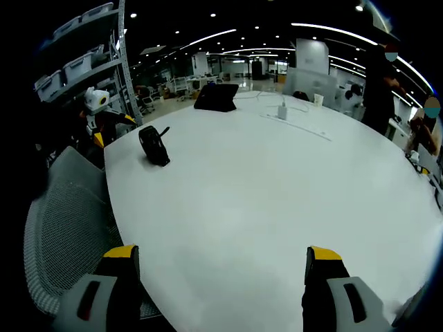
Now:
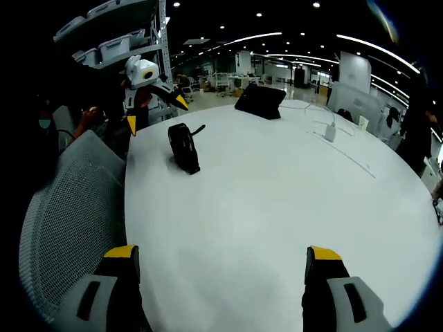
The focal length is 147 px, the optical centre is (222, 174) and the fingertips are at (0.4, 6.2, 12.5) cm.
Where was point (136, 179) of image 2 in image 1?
[117, 182]
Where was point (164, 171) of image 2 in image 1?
[140, 170]
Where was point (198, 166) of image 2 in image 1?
[168, 158]
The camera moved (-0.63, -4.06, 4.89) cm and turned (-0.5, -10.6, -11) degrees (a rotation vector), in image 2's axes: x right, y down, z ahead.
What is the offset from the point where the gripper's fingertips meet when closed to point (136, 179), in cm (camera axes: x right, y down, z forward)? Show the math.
Match in image 1: (117, 182)
Lens distortion: too large to triangulate
Depth by eye ≈ 28.9 cm
Right of the camera ≈ -19.5 cm
Down from the camera ≈ 1.1 cm
Offset = (right, down, depth) - fingertips = (-19.5, 1.1, 28.9) - (0.4, 6.2, 12.5) = (-19.9, -5.1, 16.4) cm
Is that point where the fingertips would close? no
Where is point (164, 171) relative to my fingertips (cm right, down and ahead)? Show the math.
Match in image 1: (140, 170)
Lens distortion: too large to triangulate
Depth by eye ≈ 29.8 cm
Right of the camera ≈ -12.5 cm
Down from the camera ≈ -0.6 cm
Offset = (right, down, depth) - fingertips = (-12.5, -0.6, 29.8) - (0.4, 6.2, 12.5) = (-12.9, -6.8, 17.3) cm
Is that point where the fingertips would close? no
